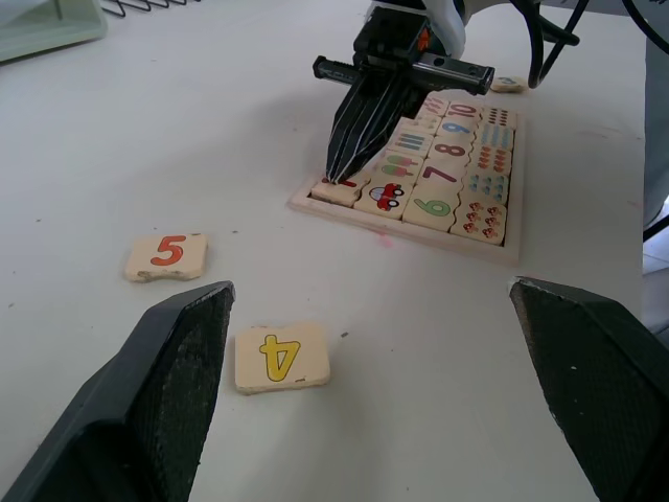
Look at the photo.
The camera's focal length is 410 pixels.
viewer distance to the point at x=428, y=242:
0.22 meters
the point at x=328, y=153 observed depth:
0.24 meters
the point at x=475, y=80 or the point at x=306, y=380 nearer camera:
the point at x=306, y=380
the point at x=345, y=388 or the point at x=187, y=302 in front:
the point at x=187, y=302
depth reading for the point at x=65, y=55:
0.39 meters
